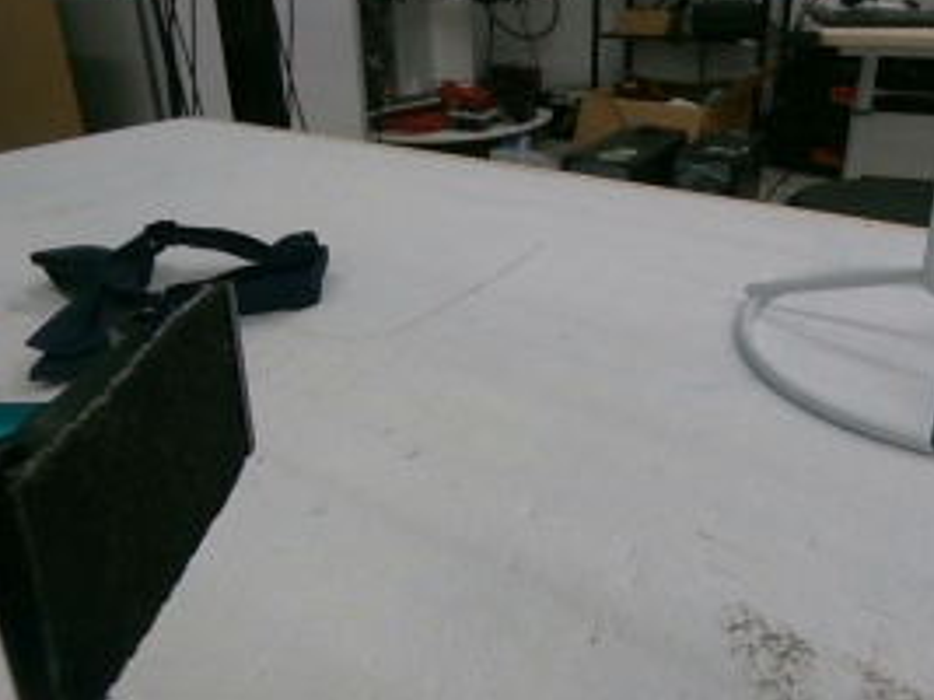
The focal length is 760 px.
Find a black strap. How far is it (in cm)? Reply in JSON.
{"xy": [99, 274], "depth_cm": 31.0}
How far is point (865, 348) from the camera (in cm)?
27.5
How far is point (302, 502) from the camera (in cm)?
20.4
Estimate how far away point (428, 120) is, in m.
3.043
